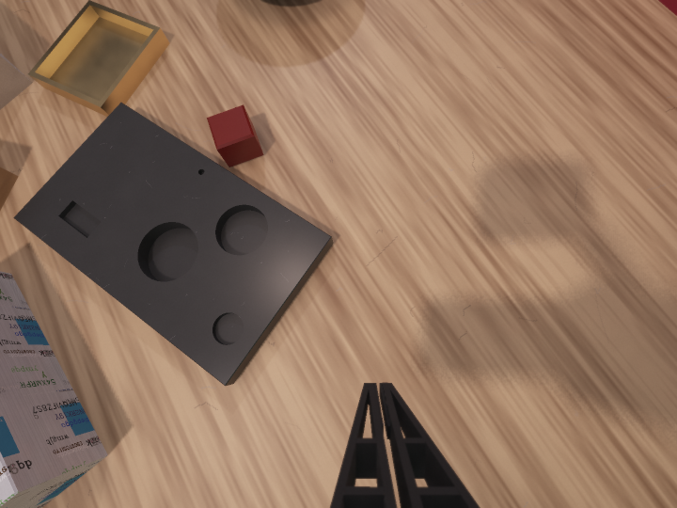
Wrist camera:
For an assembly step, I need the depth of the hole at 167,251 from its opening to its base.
Roughly 12mm.
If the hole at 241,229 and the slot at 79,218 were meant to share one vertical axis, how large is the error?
Roughly 112mm.
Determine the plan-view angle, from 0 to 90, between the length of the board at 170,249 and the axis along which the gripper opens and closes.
Roughly 35 degrees.
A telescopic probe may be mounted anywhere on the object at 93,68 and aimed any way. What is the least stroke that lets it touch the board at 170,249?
Roughly 10mm.
